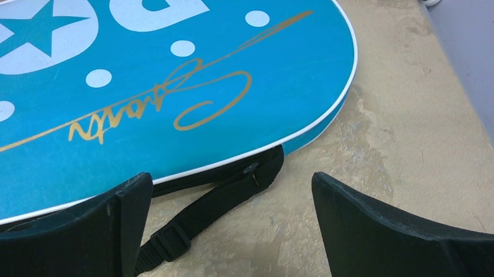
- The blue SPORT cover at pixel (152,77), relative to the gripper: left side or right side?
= left
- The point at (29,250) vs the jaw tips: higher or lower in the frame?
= lower
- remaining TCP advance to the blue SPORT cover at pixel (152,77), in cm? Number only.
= 8.1
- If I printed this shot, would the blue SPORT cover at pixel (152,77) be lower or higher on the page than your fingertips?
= higher
